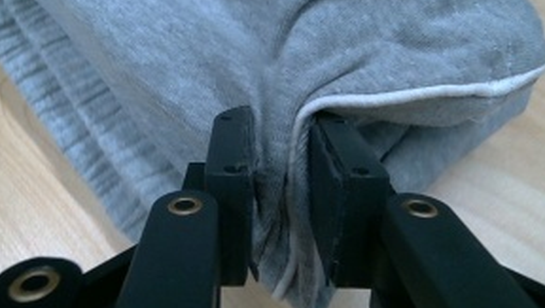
Which of point x=445, y=40 and point x=455, y=201 is at the front, depth-wise?
=> point x=445, y=40
What's the spatial distance between point x=190, y=125 and point x=188, y=150? (Unit: mm)
=> 9 millimeters
Judge whether point x=188, y=150 lies more than 70 millimeters away from the camera. (yes/no)
=> yes
Distance of point x=439, y=222 from the lens? (Unit: mm)
=> 69 millimeters
how far away is point x=311, y=280 from the camera in this shot
(Unit: mm)
=> 97 millimeters
Tell me which of point x=218, y=161 and point x=190, y=125 is more distant from the lens.
=> point x=190, y=125
